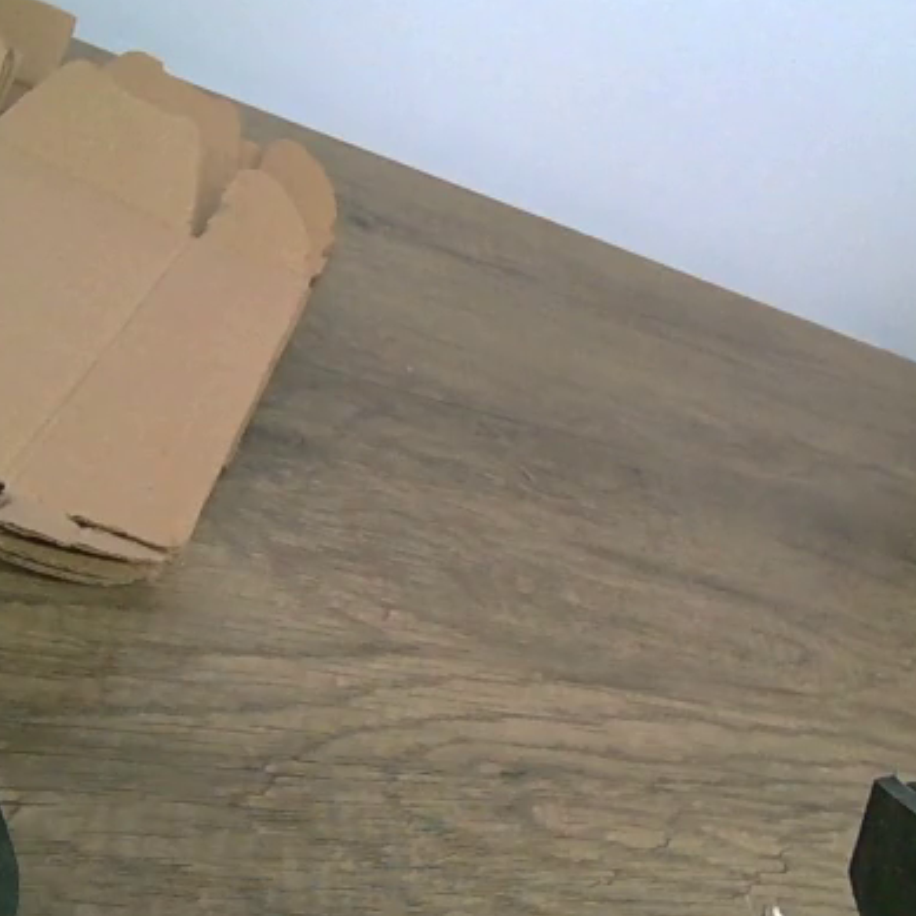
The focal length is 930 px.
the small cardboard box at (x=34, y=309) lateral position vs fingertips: 12.9 centimetres to the left.
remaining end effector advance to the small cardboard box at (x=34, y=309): 22.6 centimetres.
